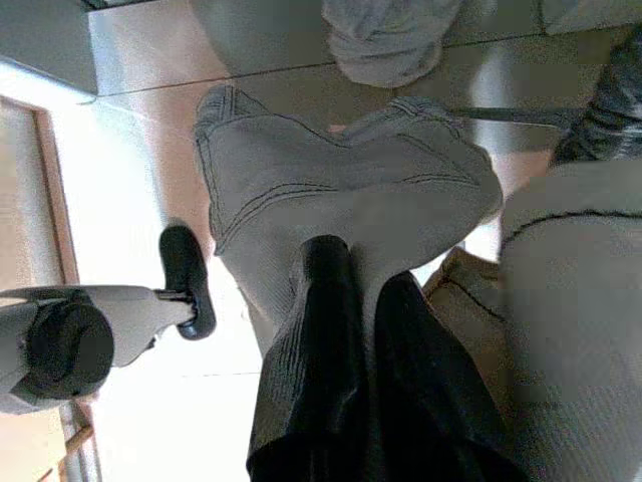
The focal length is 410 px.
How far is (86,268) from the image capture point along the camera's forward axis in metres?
0.70

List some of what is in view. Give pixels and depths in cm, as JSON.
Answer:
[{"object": "pale denim garment", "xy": [341, 192], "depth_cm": 14.3}]

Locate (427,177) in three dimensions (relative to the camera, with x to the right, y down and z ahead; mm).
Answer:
(40, -22, 152)

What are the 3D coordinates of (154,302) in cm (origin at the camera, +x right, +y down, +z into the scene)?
(-21.1, 8.5, 51.9)

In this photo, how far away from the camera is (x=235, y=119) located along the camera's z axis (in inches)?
7.87

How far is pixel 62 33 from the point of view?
586 mm

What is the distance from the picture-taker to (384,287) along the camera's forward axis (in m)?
0.07

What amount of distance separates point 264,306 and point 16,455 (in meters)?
0.72

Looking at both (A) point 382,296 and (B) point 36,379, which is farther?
(B) point 36,379

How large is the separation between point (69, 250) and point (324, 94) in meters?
0.51

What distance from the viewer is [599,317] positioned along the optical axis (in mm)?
79

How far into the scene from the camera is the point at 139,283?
68.3 centimetres

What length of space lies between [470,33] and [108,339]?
0.62 metres

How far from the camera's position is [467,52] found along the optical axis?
0.61 m

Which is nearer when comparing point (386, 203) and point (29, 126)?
point (386, 203)

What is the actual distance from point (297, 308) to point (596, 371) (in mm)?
55

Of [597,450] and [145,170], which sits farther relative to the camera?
[145,170]

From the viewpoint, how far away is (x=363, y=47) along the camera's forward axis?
0.57 meters
